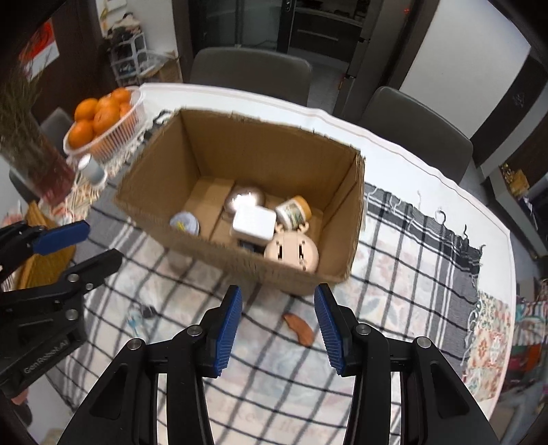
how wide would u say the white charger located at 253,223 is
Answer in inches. 2.1 in.
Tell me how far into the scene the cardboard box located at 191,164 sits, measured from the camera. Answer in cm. 29.5 cm.
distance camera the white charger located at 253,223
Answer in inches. 10.5 in.
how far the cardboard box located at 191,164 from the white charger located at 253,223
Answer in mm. 143 mm.
